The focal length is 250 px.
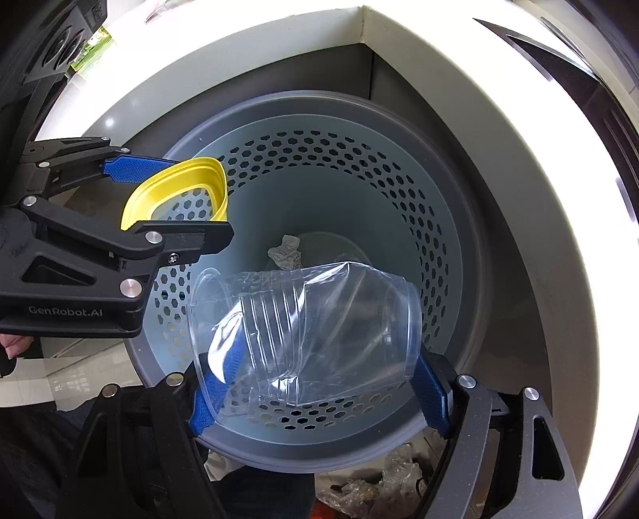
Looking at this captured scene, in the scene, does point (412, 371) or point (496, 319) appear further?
point (496, 319)

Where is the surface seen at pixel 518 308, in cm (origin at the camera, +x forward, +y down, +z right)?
(10.5, 2.1, 11.2)

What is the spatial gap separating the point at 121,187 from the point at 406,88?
0.26 metres

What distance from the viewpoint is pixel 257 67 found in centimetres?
12.2

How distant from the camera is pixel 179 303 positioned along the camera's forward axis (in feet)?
0.67

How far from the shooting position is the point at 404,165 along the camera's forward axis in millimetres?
160

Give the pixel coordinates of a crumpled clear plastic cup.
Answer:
[312,339]

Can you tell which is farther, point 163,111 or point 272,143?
point 272,143

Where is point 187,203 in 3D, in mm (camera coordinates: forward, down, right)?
(196, -63, -123)

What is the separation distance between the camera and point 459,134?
3.84 inches

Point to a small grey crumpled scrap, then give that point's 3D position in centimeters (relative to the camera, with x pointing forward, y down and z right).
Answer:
(286, 253), at (36.0, -2.7, -5.1)

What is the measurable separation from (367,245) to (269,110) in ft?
0.73

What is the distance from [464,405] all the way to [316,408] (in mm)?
147

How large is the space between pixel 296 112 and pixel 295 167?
3.01 inches

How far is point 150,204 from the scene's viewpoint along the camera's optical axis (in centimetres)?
12.6

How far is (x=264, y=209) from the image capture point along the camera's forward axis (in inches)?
11.39

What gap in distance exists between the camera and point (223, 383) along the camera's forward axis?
0.253 feet

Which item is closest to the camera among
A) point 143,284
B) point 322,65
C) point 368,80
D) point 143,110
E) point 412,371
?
point 143,284

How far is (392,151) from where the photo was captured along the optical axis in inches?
6.20
